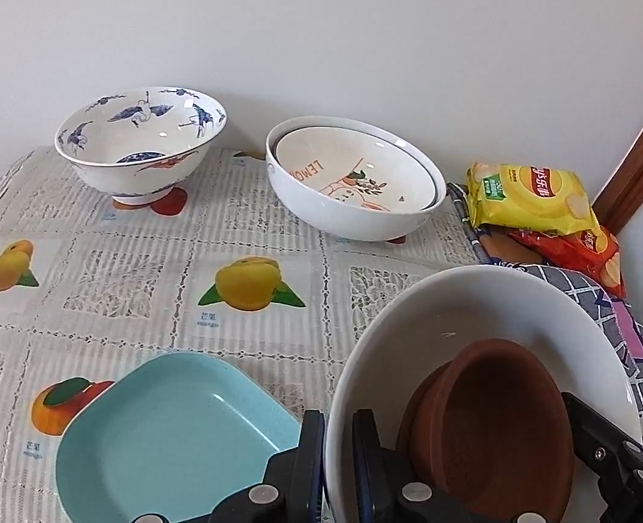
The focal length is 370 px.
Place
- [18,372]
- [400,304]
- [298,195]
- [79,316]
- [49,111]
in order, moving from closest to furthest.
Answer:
[400,304] → [18,372] → [79,316] → [298,195] → [49,111]

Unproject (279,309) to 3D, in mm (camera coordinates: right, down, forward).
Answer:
(-34, 39, 304)

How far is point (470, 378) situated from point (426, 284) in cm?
3.6

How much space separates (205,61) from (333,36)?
15.2 centimetres

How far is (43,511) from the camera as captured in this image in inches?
5.86

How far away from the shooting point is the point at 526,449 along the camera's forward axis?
0.350 ft

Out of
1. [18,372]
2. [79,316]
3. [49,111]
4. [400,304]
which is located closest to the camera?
[400,304]

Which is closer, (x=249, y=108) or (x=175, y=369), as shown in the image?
(x=175, y=369)

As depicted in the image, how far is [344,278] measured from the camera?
0.341 m

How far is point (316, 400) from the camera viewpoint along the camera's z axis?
255 millimetres

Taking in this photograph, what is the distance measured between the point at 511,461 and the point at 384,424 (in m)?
0.051

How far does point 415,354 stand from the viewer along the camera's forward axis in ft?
0.390

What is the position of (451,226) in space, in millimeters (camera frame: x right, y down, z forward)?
(165, -49, 460)

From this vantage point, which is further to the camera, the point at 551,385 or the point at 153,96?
the point at 153,96

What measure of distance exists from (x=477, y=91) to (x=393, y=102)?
0.394 feet

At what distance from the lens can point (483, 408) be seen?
117mm

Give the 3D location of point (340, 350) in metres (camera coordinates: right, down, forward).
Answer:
(0.015, 0.071, 0.290)

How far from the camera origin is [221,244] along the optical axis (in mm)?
341

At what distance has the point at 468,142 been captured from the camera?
503 mm

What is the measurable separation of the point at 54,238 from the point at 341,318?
290 millimetres

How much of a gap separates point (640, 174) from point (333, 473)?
741 millimetres

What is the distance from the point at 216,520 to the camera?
59 mm

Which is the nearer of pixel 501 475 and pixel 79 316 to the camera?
pixel 501 475
